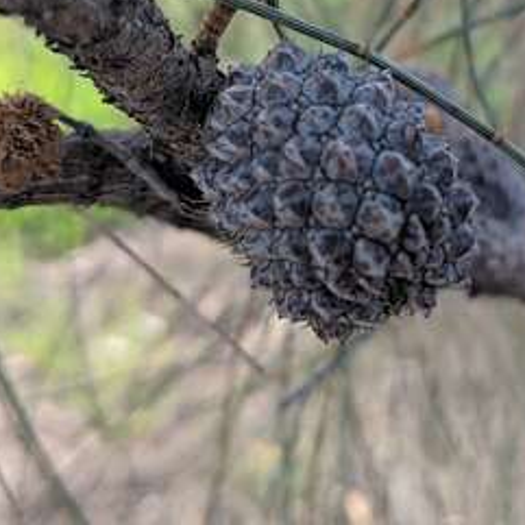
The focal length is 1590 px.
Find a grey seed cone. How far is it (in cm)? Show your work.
Location: (334, 192)
Endpoints: (236, 70), (430, 308)
Apparent size = sqrt((430 - 236)^2 + (308 - 70)^2) = 307 px
True size ≈ 2.7 cm
Depth = focal length * true size / apparent size = 1590 * 2.7 / 307 = 14.0 cm
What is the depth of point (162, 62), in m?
0.143
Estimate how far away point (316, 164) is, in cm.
14.1
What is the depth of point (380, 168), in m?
0.141
